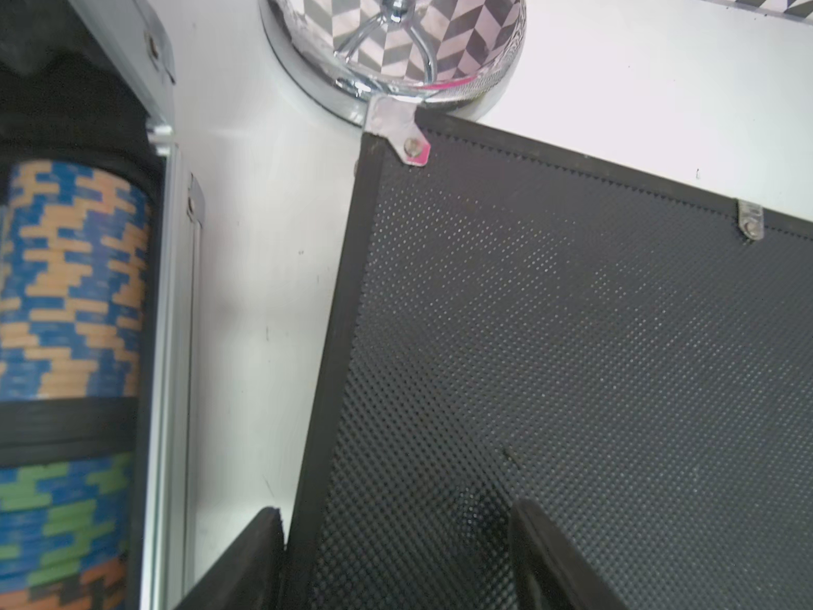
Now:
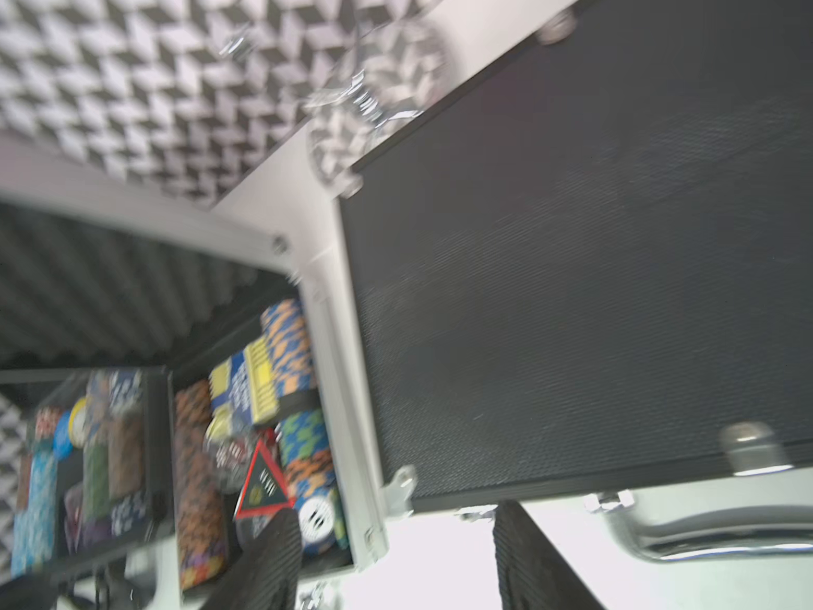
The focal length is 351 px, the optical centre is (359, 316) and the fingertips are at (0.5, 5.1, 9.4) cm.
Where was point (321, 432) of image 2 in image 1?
[124, 514]
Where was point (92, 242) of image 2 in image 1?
out of view
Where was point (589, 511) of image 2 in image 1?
out of view
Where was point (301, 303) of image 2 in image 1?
[161, 199]
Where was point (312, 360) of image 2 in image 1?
[146, 335]
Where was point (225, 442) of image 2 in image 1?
out of view
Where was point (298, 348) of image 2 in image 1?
[117, 296]
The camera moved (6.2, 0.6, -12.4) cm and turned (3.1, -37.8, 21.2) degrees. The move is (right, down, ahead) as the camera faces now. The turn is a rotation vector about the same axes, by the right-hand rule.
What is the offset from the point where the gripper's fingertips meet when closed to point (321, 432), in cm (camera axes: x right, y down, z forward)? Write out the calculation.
In image 1: (124, 514)
Lens distortion: small
With the camera's turn undone = (124, 514) rotated by (-3.1, 37.8, -21.2) degrees = (456, 539)
Parallax in x = 456 - 321 = 135 px
Pixels from centre = 456 - 359 = 97 px
Depth = (focal length * move right - pixels from centre * move ahead) / parallax = (351 * 6.2 - 97 * (-12.4)) / 135 = (2176.2 - (-1202.8)) / 135 = 3379 / 135 = 25.0 cm
Right of the camera: about -2.7 cm
Down from the camera: about 7.7 cm
From the fingertips = (right, down, depth) - fingertips = (-2.7, 7.7, 25.0) - (0.5, 5.1, 9.4) = (-3.2, 2.6, 15.6) cm
Would the fingertips close on that exact spot? no
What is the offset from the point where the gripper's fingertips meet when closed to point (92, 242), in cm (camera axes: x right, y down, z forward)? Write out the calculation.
In image 1: out of view, so can't triangulate
Depth by eye: about 20.0 cm
Right of the camera: about -15.3 cm
Down from the camera: about -3.9 cm
From the fingertips = (right, down, depth) - fingertips = (-15.3, -3.9, 20.0) - (0.5, 5.1, 9.4) = (-15.8, -9.0, 10.6) cm
Would the fingertips close on that exact spot? no
